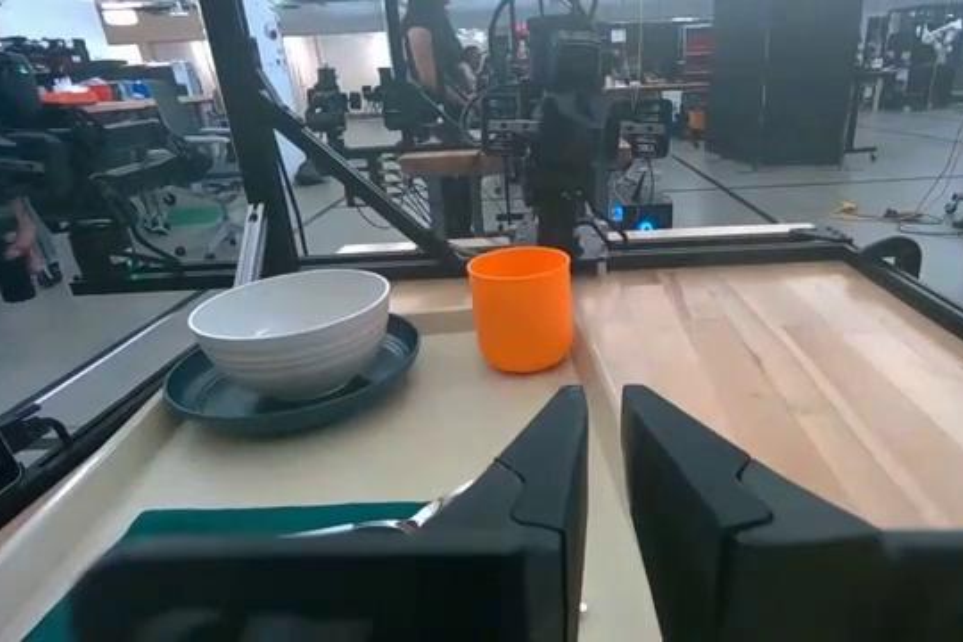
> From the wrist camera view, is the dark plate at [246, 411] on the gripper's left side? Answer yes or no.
yes
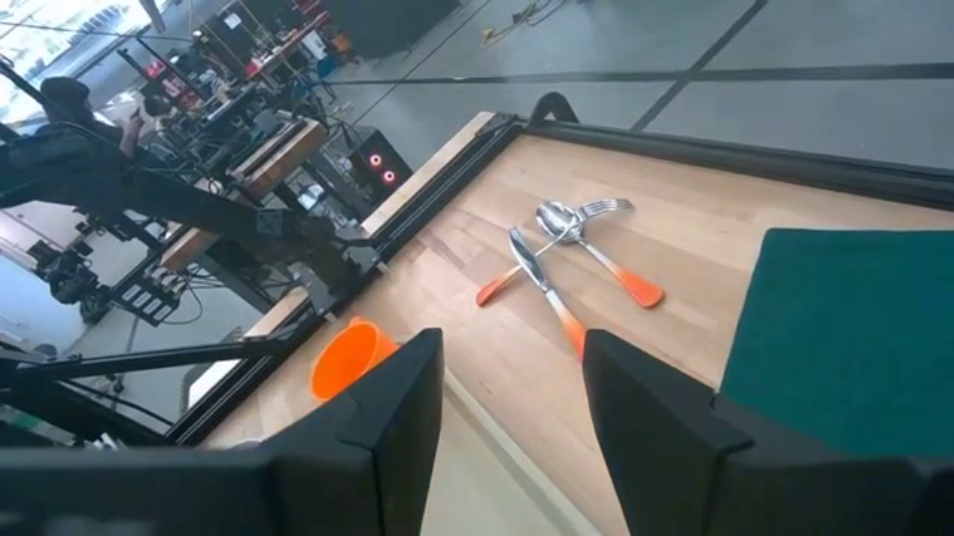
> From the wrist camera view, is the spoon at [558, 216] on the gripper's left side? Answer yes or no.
no
